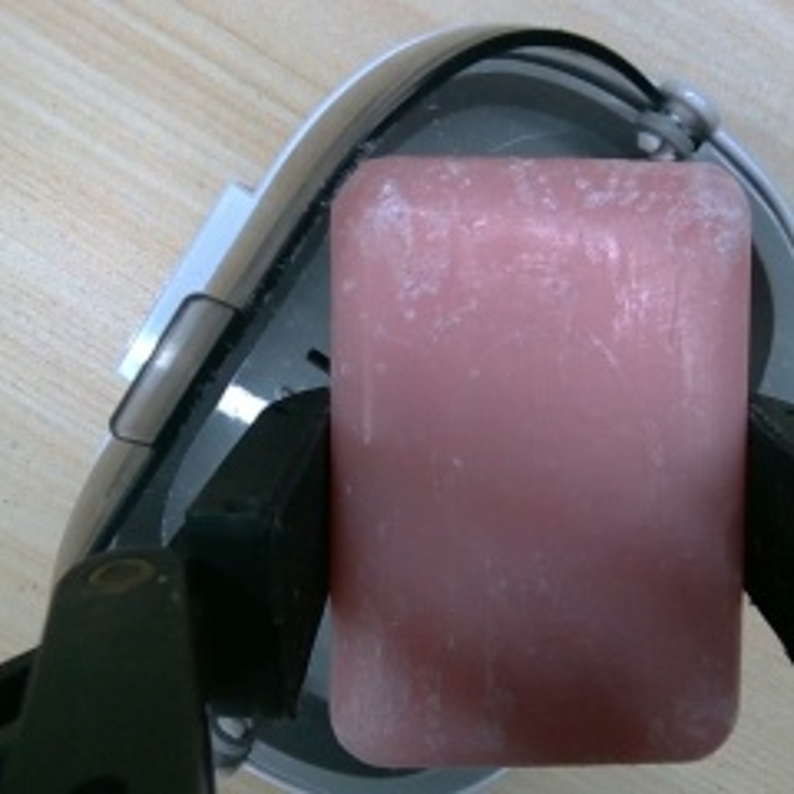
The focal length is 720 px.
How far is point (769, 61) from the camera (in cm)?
14.4
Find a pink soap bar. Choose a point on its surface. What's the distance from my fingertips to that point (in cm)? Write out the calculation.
Where the fingertips would meet: pixel (522, 438), depth ≈ 11.2 cm
Pink soap bar: pixel (540, 276), depth ≈ 7.6 cm
Ahead = object depth - fingertip depth = 7.6 - 11.2 = -3.6 cm
Right of the fingertips ≈ -0.1 cm
Down from the fingertips ≈ -1.9 cm
Straight-line distance = √(ahead² + right² + down²) = √((-3.6)² + (-0.1)² + (-1.9)²) = 4.1 cm
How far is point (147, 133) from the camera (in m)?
0.148
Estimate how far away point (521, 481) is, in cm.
7.8
